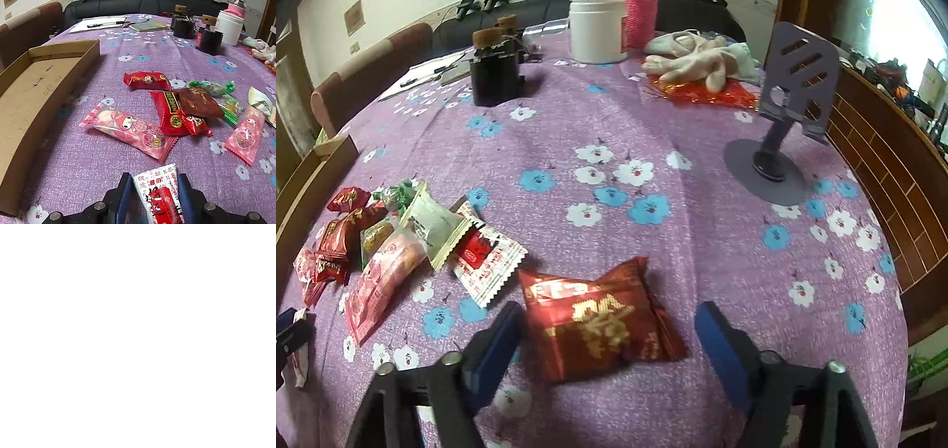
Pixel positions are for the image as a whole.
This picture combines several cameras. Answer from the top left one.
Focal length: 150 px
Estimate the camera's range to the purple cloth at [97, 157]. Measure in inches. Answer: 5.4 inches
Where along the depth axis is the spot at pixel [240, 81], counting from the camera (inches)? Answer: 9.4 inches
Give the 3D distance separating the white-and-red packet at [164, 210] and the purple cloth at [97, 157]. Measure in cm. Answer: 7.9 centimeters
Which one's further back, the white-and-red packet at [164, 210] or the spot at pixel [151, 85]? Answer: the spot at pixel [151, 85]
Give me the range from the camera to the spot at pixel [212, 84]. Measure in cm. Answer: 19.5 centimeters
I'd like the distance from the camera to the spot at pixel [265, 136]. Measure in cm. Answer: 15.1 centimeters
